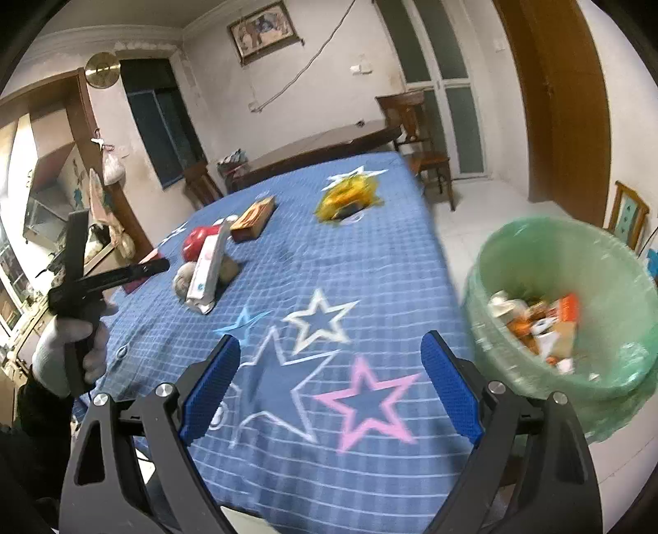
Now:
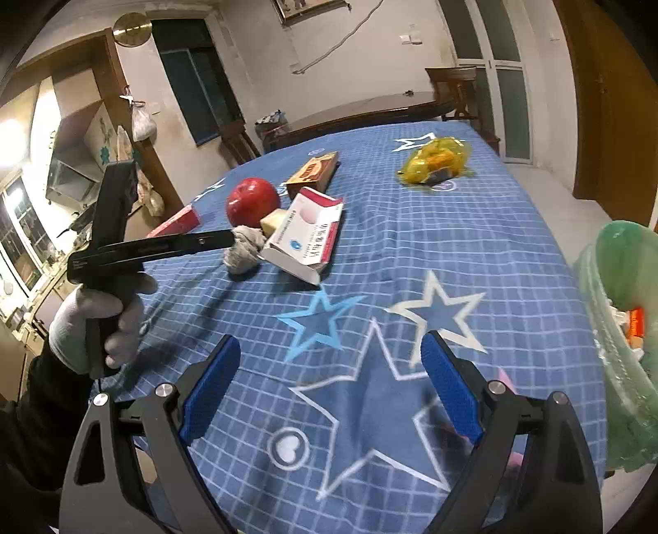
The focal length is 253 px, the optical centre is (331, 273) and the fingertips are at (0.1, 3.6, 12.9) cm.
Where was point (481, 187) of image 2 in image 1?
[384, 214]
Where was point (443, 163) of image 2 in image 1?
[351, 198]
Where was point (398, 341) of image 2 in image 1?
[285, 339]
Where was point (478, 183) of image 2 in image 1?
[382, 211]
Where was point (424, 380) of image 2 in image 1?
[300, 364]
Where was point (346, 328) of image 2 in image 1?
[253, 333]
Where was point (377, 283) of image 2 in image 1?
[281, 301]
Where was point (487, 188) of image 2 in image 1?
[389, 214]
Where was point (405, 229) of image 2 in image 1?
[309, 259]
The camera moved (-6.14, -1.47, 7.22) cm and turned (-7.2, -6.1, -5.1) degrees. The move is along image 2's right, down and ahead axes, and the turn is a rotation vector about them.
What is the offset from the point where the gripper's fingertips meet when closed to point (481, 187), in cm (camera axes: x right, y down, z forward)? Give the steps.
Match in image 1: (384, 214)
Lens distortion: too large to triangulate
Depth by eye ≈ 25.2 cm
Right of the camera ≈ 18.0 cm
Down from the camera ≈ -10.3 cm
From the fingertips = (right, down, depth) − fingertips = (18.0, -10.3, 25.2) − (0.1, 3.6, 12.9) = (17.9, -13.9, 12.3) cm
Would the fingertips close on that exact spot? no
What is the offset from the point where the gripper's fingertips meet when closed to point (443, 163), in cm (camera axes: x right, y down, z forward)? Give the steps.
Match in image 1: (351, 198)
Lens distortion: too large to triangulate
Depth by eye ≈ 27.4 cm
Right of the camera ≈ 14.0 cm
Down from the camera ≈ -13.8 cm
From the fingertips = (right, down, depth) − fingertips = (14.0, -13.8, 27.4) − (0.1, 3.6, 12.9) = (13.9, -17.4, 14.5) cm
Would the fingertips close on that exact spot? no
